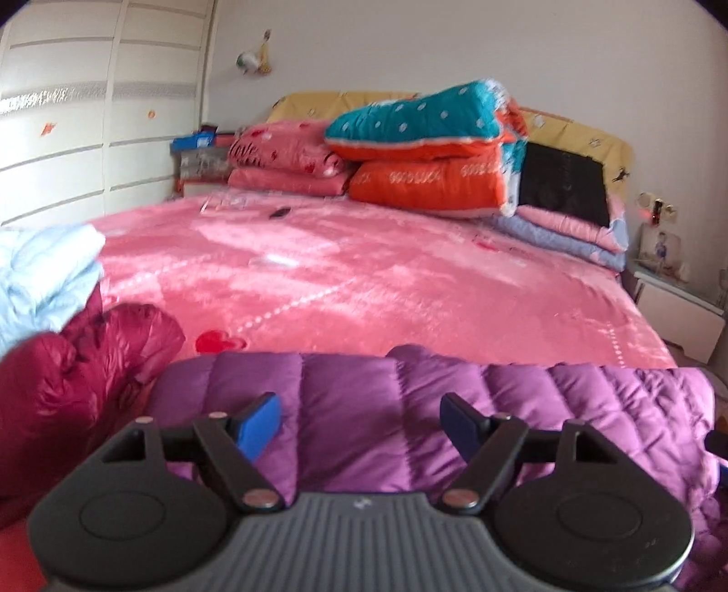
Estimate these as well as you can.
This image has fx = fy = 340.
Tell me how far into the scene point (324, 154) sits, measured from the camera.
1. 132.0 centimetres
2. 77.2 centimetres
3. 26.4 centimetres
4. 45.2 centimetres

1.

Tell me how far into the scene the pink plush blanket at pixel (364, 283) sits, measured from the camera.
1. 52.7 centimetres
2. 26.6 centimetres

1.

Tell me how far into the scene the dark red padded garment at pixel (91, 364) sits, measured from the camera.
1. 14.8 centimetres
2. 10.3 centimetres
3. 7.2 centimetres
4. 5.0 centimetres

1.

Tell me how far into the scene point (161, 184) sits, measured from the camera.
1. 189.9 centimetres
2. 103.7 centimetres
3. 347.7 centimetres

1.

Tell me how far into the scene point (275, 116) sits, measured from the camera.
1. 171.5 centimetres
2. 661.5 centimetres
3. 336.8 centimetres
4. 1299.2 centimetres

1.

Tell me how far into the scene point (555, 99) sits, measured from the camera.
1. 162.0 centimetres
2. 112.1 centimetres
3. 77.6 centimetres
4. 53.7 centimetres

2.

